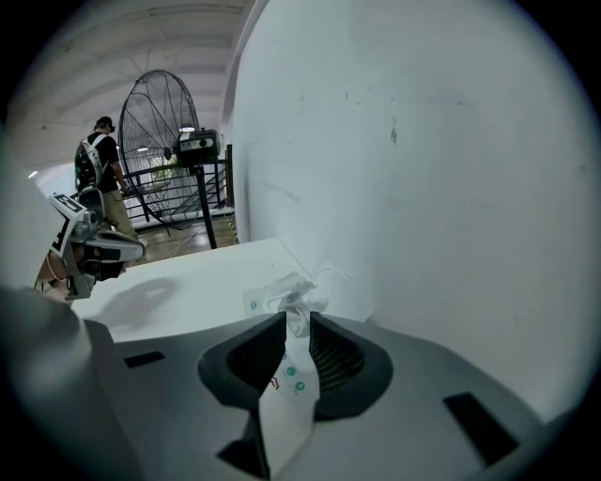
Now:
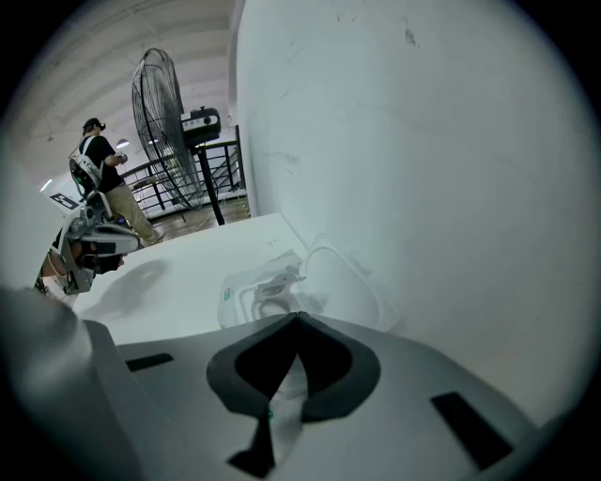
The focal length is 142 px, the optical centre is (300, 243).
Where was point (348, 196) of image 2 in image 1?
[341, 235]
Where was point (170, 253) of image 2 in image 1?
[178, 271]
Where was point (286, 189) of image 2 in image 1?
[286, 219]
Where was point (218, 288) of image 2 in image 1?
[232, 304]
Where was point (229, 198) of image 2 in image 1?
[215, 215]
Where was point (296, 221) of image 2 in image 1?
[294, 247]
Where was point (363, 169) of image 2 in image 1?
[352, 220]
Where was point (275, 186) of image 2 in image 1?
[273, 214]
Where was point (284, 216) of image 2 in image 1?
[282, 242]
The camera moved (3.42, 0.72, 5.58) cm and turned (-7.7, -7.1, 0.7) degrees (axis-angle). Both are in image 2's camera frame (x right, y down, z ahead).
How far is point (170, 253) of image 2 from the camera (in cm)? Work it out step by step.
Same point in image 1: (178, 271)
Lens distortion: too large to triangulate
Depth by eye ≈ 23.7 cm
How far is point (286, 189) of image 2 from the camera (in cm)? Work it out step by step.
Same point in image 1: (286, 219)
Lens distortion: small
Without the rotation = (286, 219) rotated by (7.7, 7.1, -0.7) degrees = (303, 199)
Shift in x = 303 - 286 = 17 px
Pixels from centre = 303 - 300 = 3 px
Depth = (focal length × move right - pixels from centre × move ahead) / shift = (142 × 3.42 - 3 × 5.58) / 17 = (485.64 - 16.74) / 17 = 468.9 / 17 = 27.6 cm
